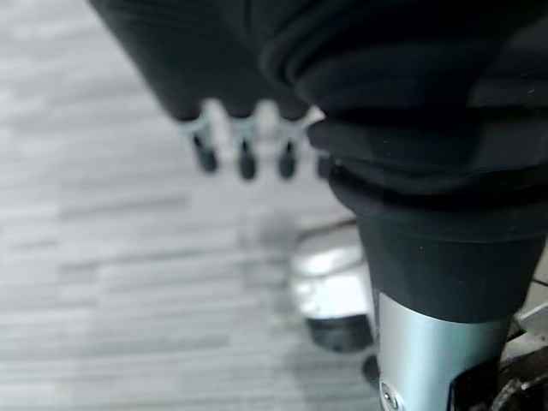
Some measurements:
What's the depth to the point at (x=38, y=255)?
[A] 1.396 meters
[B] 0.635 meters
[B]
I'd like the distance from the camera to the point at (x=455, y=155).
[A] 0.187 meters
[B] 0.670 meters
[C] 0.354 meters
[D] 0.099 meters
[D]
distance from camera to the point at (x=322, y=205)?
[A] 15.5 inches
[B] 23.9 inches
[B]
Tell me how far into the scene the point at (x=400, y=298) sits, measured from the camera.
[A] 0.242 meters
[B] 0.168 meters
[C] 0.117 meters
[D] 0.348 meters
[B]
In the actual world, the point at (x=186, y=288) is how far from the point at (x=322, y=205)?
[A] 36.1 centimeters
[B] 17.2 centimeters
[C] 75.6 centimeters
[A]
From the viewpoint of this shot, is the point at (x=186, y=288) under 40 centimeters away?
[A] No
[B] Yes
[A]
